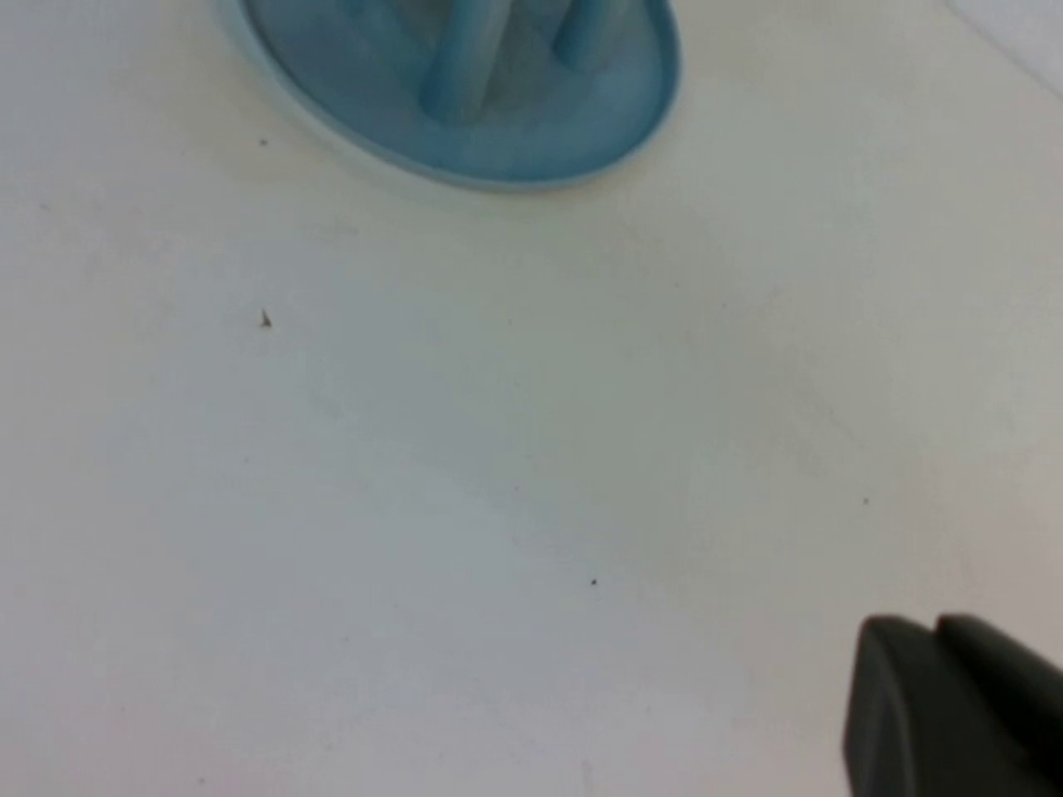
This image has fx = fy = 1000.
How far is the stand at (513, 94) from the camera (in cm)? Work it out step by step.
Real span ≈ 16.6 cm
Opposite edges: (288, 94), (675, 94)
Span in the image = 675 - 288 = 387 px
Depth = focal length × real span / span in the image = 1000 × 16.6 / 387 = 42.9 cm
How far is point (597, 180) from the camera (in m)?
0.41
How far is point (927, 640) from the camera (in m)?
0.11
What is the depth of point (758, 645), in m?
0.35
